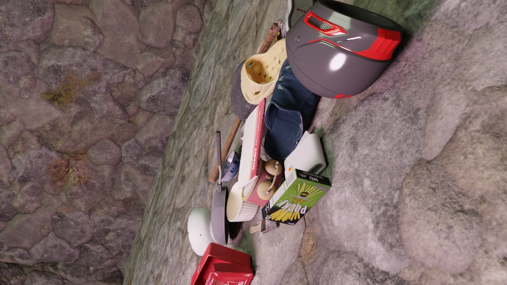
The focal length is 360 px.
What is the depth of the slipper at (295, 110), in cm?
85.6
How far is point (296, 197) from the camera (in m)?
0.756
